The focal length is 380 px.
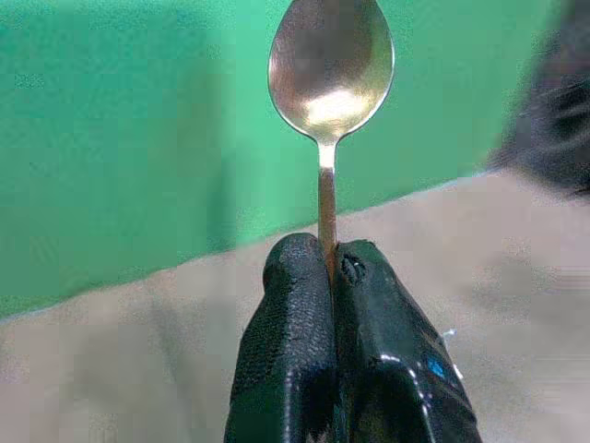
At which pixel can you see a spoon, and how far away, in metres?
(331,69), 0.117 metres

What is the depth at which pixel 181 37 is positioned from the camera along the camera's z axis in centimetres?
19.1

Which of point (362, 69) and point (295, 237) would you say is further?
point (362, 69)

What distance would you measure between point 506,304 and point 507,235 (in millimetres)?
87

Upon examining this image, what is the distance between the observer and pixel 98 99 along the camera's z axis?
0.189 metres

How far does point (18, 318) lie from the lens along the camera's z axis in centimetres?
25.7

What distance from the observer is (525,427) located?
219mm

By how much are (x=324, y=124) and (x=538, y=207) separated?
0.362 metres

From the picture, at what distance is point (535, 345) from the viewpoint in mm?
261

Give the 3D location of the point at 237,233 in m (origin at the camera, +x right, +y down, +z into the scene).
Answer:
(-0.046, 0.009, 0.284)

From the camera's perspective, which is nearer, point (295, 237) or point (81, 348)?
point (295, 237)

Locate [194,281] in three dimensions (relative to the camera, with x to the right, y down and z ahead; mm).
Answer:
(-80, 47, 288)

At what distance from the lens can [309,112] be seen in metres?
0.117

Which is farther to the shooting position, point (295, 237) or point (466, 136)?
point (466, 136)

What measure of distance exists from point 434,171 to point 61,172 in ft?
0.992

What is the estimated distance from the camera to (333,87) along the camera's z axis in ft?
0.385

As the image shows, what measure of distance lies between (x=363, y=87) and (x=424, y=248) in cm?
24.2

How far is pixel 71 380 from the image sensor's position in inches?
9.02
